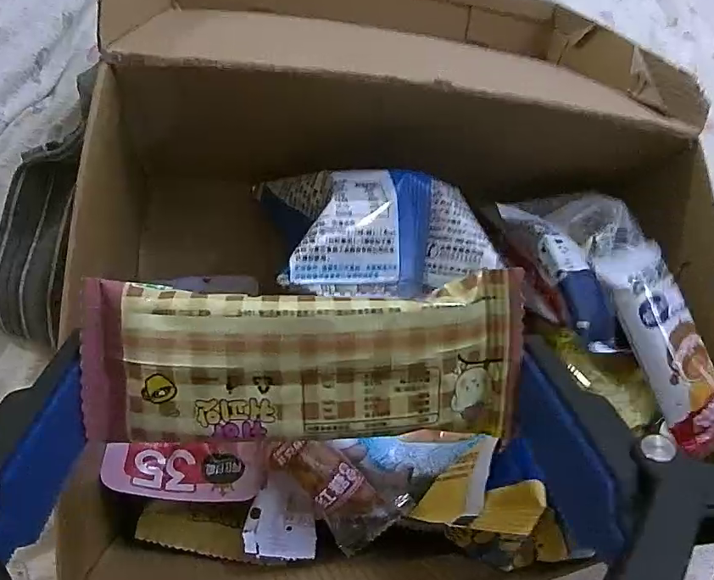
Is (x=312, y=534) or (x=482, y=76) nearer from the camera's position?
(x=312, y=534)

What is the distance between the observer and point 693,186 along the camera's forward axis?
0.754ft

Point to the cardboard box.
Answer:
(125,196)

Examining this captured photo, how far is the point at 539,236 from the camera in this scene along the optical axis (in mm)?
216

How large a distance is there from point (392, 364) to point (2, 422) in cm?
7.4

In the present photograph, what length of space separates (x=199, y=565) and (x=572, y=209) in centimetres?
23.2

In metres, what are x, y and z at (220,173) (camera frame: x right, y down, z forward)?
(-0.067, -0.057, 0.246)

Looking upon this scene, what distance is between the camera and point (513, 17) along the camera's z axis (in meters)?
0.34

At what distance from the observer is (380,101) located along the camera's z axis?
18.9 centimetres

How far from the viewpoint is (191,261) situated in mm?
249

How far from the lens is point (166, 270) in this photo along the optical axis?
0.803 feet

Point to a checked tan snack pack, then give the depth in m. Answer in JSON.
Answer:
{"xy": [309, 354], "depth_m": 0.102}

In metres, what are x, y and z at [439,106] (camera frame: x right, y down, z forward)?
(0.033, -0.071, 0.194)

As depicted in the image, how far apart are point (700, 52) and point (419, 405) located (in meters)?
0.67

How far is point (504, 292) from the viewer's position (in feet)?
0.35

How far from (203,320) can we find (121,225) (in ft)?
0.40

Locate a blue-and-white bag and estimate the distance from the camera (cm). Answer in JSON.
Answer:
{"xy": [369, 237], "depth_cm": 19.0}

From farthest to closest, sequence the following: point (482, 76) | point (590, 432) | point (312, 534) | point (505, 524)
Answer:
point (482, 76) > point (312, 534) > point (505, 524) > point (590, 432)

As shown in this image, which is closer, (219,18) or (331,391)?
(331,391)

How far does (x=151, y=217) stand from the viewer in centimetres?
24.7
